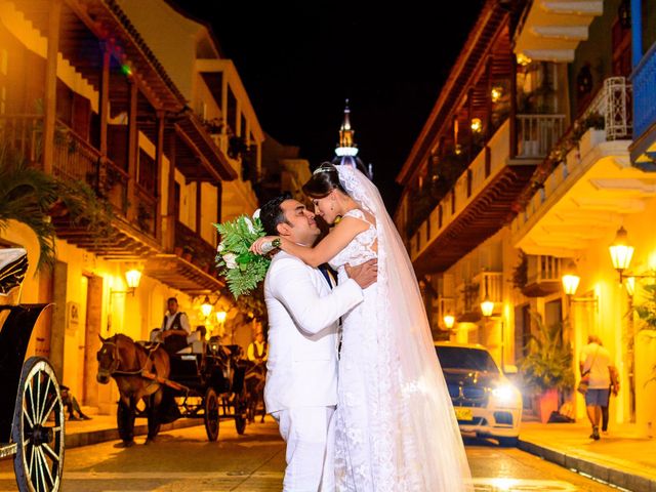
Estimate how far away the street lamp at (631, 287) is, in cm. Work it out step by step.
Edges: (631, 276), (630, 296)
Actual span ~ 33.6 cm
Span in pixels = sqrt((631 - 630)**2 + (296 - 276)**2) = 20 px
Focal length ~ 1120 px
Distance from the camera = focal length * actual span / span in pixels = 1120 * 33.6 / 20 = 1881.6 cm
